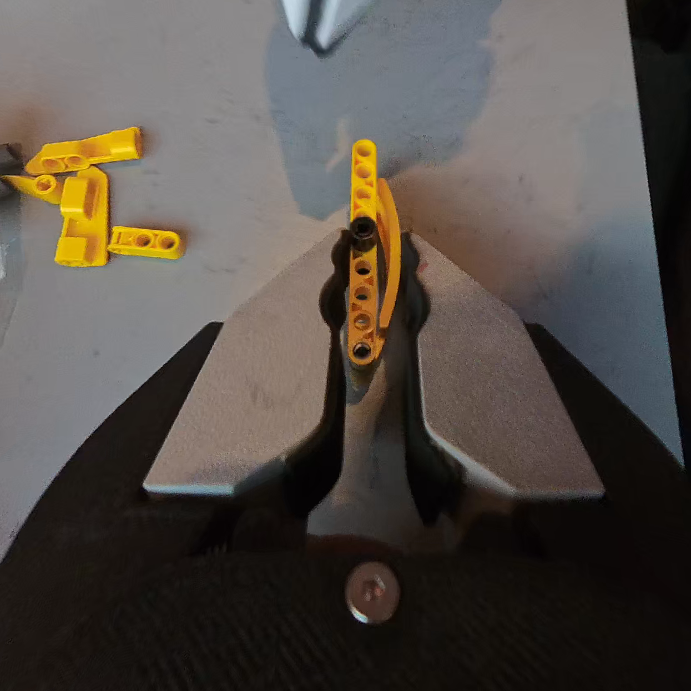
If I'm looking through this camera, how far away is the black pin at 362,226 (centimeters)?

Seen from the camera, the black pin at 362,226 lies at a depth of 12.7 cm.

What's the depth to the grey table at 190,6 (centimeters)?

Looking through the camera, the grey table at 190,6 is about 17.5 cm away.

Please tell me the depth of the long yellow holed beam at 363,167 as seen from the camera. (in centimeters)

From where the picture was taken, the long yellow holed beam at 363,167 is about 13.3 cm away.

depth from camera for the surface at 177,87
(in centimeters)

Looking through the camera, the surface at 177,87 is about 17.0 cm away.

Give me the depth of the surface at 299,498. (in centimeters)

The camera is separated from the surface at 299,498 by 7.7 cm.

Tell me the distance from the viewpoint to the surface at 260,100. (in centimeters)

The surface at 260,100 appears at a camera distance of 17.1 cm.

Distance between the black pin at 362,226 and the grey table at 190,6 please
(in centimeters)

Going straight from the black pin at 362,226 to the grey table at 190,6 covers 13.9 cm.

